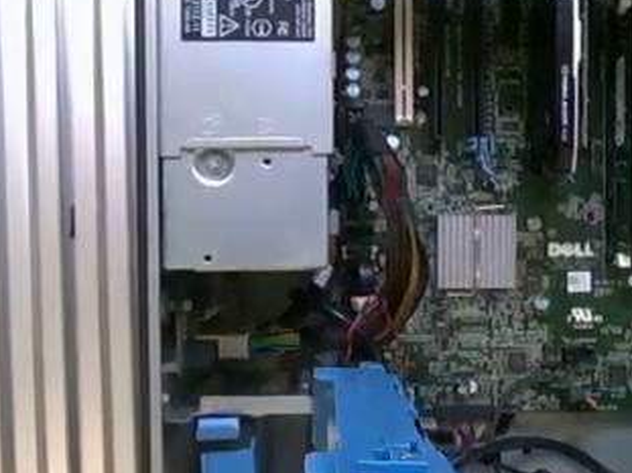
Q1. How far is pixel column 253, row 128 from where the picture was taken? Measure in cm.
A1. 31.3

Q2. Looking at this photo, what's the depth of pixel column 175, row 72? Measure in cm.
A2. 31.3

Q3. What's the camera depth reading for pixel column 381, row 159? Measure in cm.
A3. 39.3

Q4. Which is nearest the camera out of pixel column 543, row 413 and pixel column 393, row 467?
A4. pixel column 393, row 467

